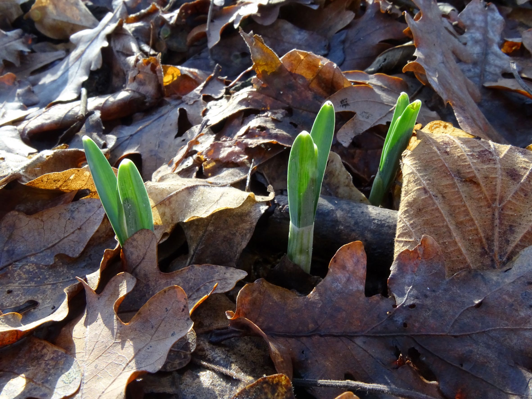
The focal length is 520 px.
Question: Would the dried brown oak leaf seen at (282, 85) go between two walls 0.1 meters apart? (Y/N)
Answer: Y.

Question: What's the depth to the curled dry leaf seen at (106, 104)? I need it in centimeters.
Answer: 28.6 centimeters.

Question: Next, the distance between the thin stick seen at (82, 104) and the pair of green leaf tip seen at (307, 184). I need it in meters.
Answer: 0.167 meters.

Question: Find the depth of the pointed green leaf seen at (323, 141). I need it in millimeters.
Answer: 175 millimeters.

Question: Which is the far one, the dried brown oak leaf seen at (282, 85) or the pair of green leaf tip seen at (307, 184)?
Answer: The dried brown oak leaf.

